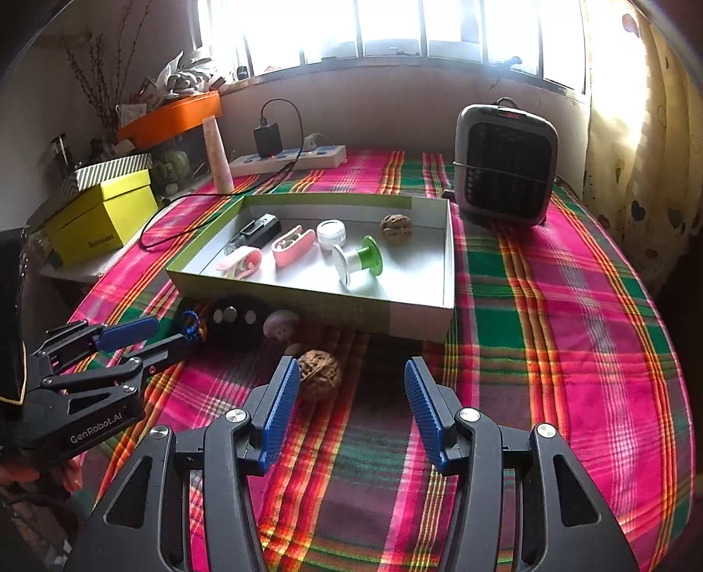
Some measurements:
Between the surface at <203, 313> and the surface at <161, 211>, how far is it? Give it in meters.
0.378 m

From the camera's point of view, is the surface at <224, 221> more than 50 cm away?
Nope

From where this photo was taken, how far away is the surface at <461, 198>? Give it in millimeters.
278 mm

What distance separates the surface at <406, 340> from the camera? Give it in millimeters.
177 mm

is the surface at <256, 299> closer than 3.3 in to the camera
Nope

